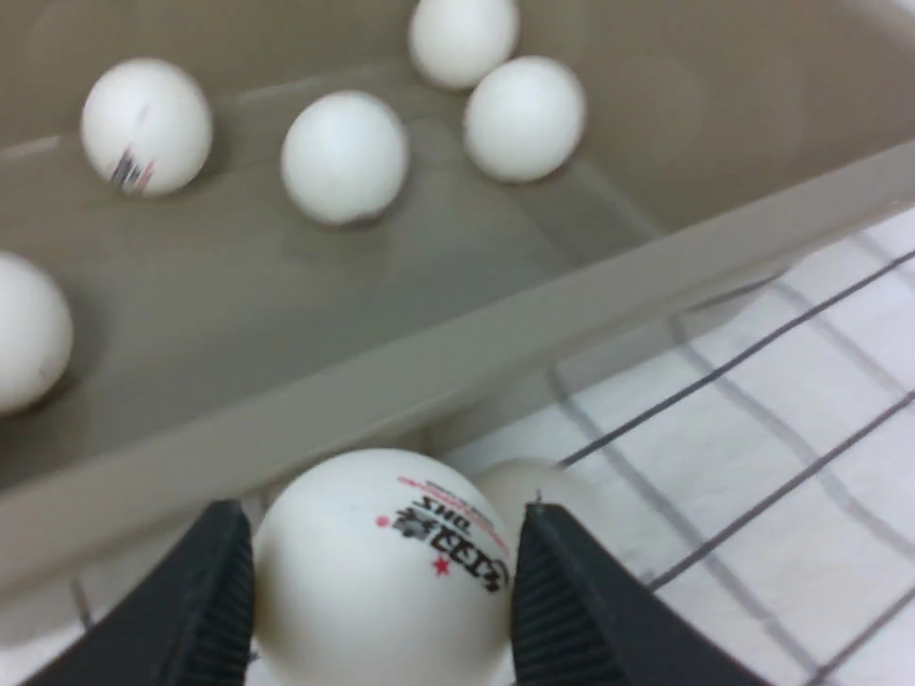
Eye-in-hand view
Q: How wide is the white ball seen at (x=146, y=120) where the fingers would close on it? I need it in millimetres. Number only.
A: 40
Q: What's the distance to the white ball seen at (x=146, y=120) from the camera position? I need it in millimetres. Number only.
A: 263
